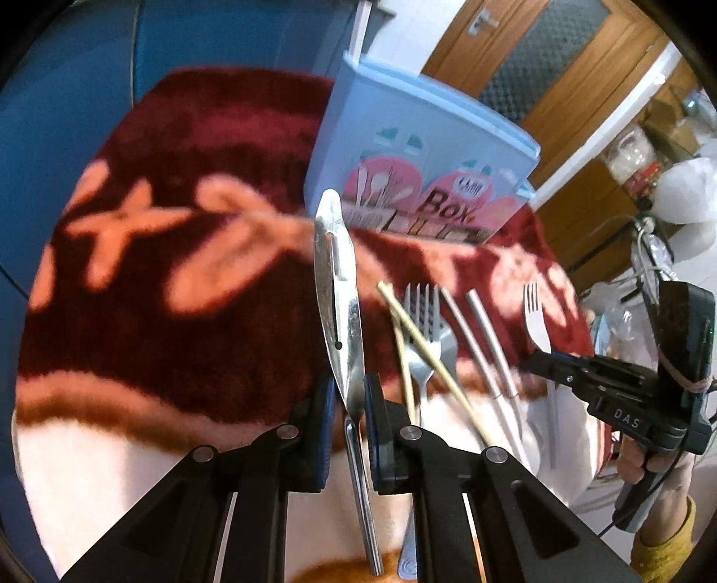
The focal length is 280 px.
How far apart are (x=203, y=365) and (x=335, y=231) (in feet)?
0.30

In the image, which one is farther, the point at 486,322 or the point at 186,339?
the point at 486,322

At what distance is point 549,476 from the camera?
0.16 meters

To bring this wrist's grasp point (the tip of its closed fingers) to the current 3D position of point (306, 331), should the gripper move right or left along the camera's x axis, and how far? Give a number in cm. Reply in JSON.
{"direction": "left", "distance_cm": 2.4}

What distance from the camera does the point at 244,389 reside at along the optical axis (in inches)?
4.83

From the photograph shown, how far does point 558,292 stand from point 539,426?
18.5 cm

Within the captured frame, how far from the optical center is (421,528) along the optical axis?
0.05m

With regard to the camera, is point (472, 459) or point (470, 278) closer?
point (472, 459)

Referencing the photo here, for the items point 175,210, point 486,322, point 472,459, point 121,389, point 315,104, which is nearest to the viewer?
point 472,459

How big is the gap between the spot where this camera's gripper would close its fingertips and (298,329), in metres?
0.04

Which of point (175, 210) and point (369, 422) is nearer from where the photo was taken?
point (369, 422)

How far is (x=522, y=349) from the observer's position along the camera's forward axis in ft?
0.68

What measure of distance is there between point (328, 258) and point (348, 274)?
0.01m

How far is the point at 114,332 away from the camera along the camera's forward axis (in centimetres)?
10.5

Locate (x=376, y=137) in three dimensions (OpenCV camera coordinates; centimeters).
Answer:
(1.4, -9.5, 13.4)

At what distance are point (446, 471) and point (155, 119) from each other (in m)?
0.34

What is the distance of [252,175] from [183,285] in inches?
4.58

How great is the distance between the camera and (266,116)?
22.4 centimetres

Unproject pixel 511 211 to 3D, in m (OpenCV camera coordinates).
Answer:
(0.145, -0.087, 0.213)

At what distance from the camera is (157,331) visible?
0.12 metres

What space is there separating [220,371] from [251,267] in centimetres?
6.1

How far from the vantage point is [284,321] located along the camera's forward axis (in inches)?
5.68

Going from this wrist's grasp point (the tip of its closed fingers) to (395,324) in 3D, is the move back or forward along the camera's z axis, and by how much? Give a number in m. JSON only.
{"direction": "forward", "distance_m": 0.031}

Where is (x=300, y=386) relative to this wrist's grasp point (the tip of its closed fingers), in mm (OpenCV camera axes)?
(-26, 5, 3)

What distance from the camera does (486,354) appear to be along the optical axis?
0.612 ft

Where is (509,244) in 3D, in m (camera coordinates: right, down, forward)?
(0.202, -0.081, 0.309)

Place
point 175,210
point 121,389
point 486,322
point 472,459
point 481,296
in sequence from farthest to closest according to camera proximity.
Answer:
point 481,296 > point 486,322 > point 175,210 > point 121,389 > point 472,459
